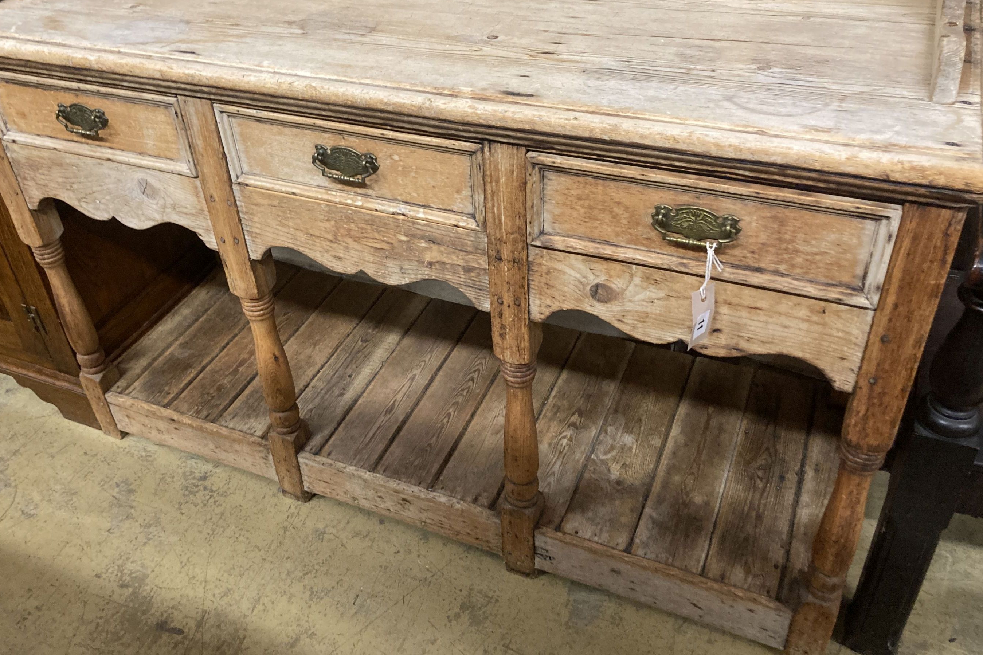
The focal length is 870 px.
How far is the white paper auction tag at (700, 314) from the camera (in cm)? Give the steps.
Edge pixels: (711, 282), (690, 347)
Physical size ~ 9.8 cm
Apparent size = sqrt((711 - 690)**2 + (347 - 282)**2) = 68 px
Depth = focal length * physical size / apparent size = 870 * 9.8 / 68 = 125.4 cm
